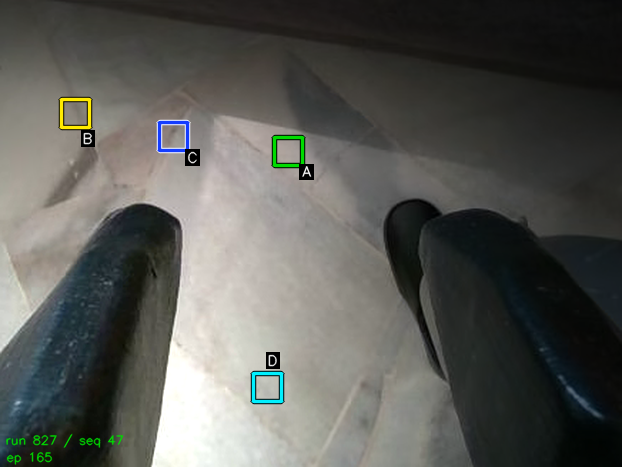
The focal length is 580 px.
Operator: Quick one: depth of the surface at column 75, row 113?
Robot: 703 millimeters, roughly.
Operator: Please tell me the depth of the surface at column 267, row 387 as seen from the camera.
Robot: I'd estimate 666 millimeters.
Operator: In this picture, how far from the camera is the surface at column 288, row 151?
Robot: Its depth is about 666 millimeters.
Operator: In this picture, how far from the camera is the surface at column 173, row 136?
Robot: It's 683 millimeters away.
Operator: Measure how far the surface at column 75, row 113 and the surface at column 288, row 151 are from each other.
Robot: roughly 282 millimeters
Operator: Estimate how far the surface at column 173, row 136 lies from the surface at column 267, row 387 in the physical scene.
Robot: About 315 millimeters apart.
